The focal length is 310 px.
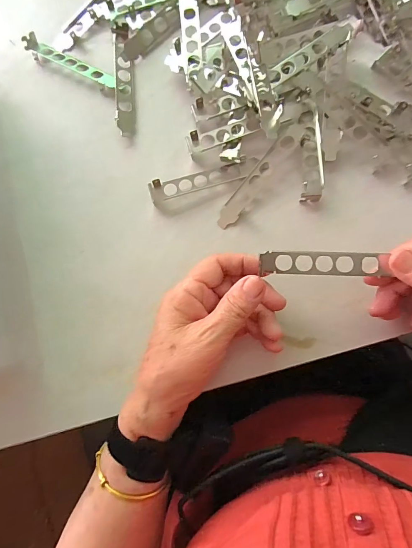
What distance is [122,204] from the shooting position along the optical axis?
0.323m

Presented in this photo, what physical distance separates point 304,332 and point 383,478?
12.2 cm

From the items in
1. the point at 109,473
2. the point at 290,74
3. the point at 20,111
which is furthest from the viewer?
the point at 20,111

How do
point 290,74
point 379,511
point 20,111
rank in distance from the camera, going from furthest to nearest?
point 20,111
point 290,74
point 379,511

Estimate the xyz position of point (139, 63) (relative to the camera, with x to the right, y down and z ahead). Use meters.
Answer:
(-0.072, -0.226, 0.339)

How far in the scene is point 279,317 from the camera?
291 millimetres

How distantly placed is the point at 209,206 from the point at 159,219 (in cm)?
5.1

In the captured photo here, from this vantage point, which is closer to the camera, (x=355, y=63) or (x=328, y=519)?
(x=328, y=519)

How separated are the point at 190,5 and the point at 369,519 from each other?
44.8 centimetres

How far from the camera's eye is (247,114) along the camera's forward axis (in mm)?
312

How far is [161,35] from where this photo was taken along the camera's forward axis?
1.105 ft

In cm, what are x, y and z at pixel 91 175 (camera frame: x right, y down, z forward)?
(-12.1, -10.4, 33.2)

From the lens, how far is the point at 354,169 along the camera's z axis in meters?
0.302

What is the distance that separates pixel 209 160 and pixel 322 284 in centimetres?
16.3

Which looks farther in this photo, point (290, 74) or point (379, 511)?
point (290, 74)

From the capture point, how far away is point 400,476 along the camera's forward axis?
23.6 cm

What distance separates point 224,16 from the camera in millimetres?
329

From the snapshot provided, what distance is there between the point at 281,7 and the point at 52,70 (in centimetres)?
25.1

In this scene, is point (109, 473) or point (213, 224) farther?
point (213, 224)

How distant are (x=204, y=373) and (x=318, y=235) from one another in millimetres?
170

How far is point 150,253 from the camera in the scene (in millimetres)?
310

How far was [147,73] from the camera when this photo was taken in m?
0.336

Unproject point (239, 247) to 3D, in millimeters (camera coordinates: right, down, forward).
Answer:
(33, -26, 309)
